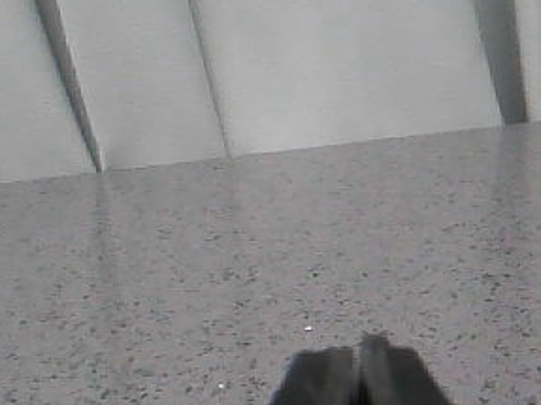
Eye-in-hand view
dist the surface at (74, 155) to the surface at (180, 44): 11 cm.
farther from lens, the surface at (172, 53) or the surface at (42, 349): The surface at (172, 53).
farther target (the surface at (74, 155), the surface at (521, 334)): The surface at (74, 155).
